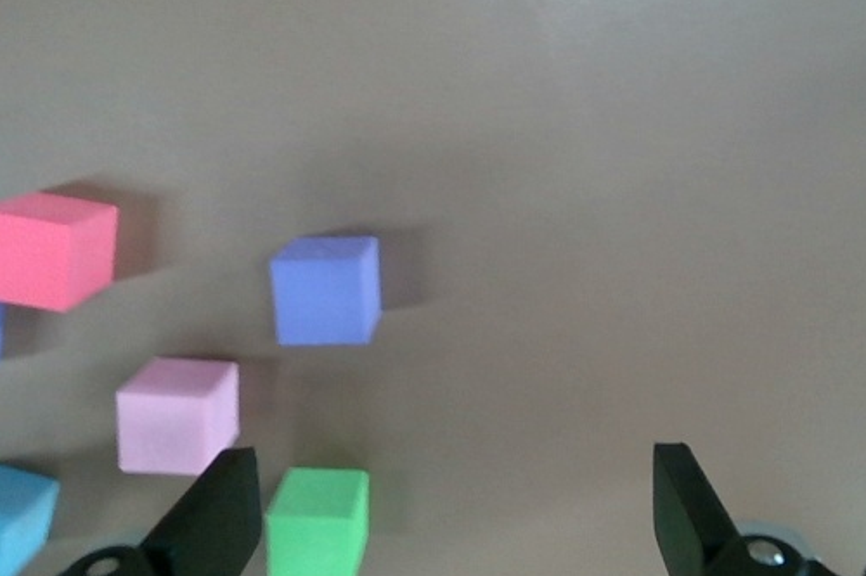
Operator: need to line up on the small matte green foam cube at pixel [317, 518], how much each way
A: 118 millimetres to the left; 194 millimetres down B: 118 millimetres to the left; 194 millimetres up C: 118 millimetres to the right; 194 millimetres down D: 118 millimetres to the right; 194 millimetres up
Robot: A: 118 millimetres to the left; 194 millimetres down
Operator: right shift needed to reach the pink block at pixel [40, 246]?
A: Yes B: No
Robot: B: No
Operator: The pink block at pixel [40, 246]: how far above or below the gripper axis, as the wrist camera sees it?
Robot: 8 millimetres up
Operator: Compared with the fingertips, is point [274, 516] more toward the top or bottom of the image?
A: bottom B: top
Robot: A: bottom
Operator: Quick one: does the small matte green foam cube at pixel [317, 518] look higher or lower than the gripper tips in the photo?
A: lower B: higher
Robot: A: lower
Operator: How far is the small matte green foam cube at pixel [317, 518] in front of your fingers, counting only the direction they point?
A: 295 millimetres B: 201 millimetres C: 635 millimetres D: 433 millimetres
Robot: A: 295 millimetres
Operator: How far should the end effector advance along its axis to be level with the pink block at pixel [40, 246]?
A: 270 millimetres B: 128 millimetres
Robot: A: 270 millimetres
